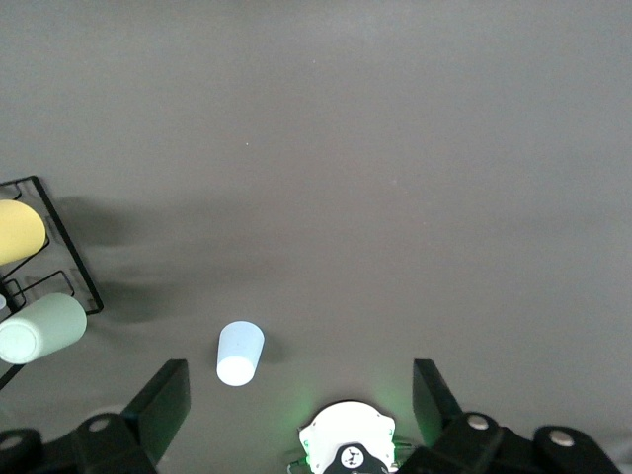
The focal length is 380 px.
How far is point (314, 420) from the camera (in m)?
0.74
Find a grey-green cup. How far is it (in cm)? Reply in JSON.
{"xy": [41, 329], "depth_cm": 45.9}
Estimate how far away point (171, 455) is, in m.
0.76
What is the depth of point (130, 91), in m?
0.50
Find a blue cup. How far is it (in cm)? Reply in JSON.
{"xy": [239, 354], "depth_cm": 57.7}
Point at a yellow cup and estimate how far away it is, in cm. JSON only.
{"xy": [19, 230], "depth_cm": 45.4}
